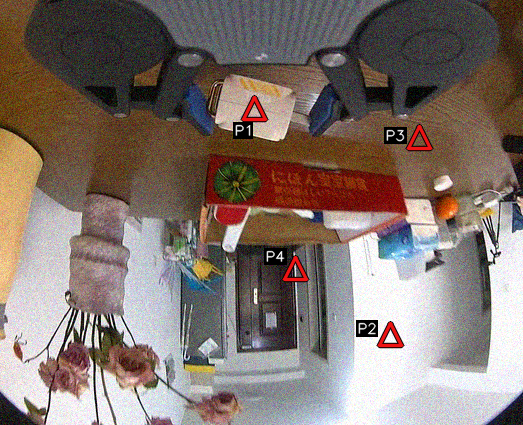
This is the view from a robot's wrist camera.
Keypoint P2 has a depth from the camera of 2.262 metres.
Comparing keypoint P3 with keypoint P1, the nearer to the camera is keypoint P1.
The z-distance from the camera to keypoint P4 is 4.609 metres.
